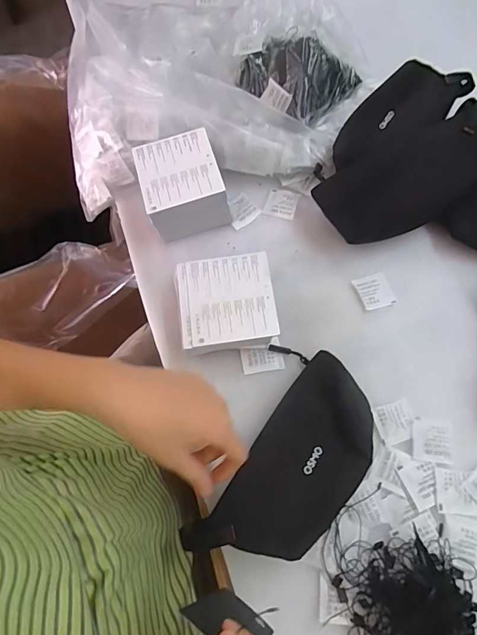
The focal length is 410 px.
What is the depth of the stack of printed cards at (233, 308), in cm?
44.3
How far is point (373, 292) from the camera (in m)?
0.452
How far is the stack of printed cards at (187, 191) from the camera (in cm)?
48.6
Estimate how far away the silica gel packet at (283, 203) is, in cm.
51.2
